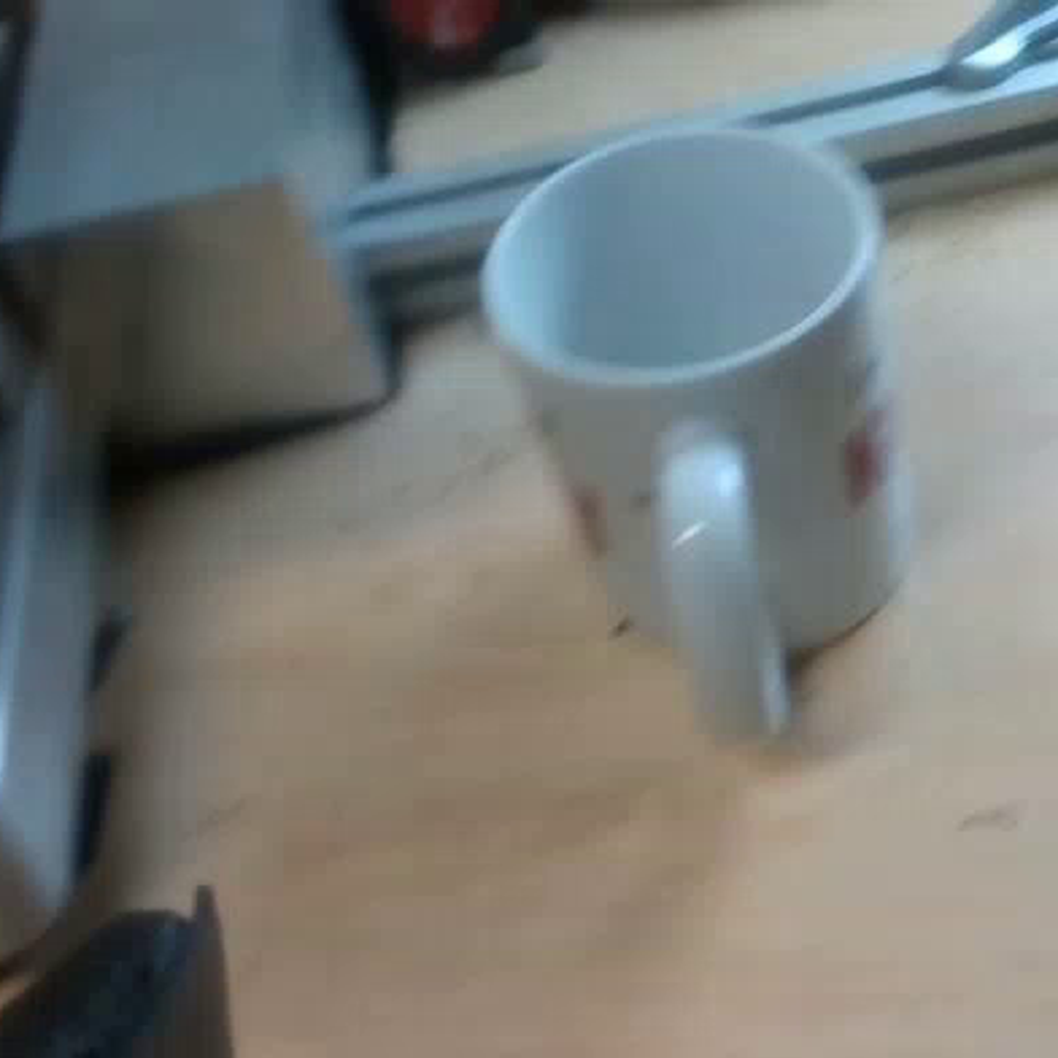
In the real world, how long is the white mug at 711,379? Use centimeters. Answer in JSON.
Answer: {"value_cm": 11.7}
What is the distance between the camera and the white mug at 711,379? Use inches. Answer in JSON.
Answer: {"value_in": 12.1}
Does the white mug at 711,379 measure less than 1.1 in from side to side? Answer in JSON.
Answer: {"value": false}
